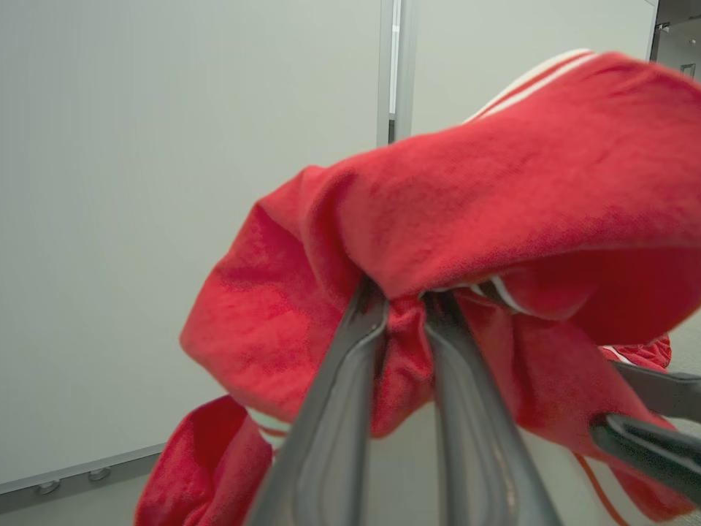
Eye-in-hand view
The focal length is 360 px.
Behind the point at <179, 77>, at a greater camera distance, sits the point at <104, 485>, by 11.3 cm.
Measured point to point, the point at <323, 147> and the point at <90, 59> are 40.2 cm apart.
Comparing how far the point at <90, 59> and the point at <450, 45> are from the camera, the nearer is the point at <90, 59>.
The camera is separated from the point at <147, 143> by 65.7 cm.
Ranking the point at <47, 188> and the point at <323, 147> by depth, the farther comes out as the point at <323, 147>.
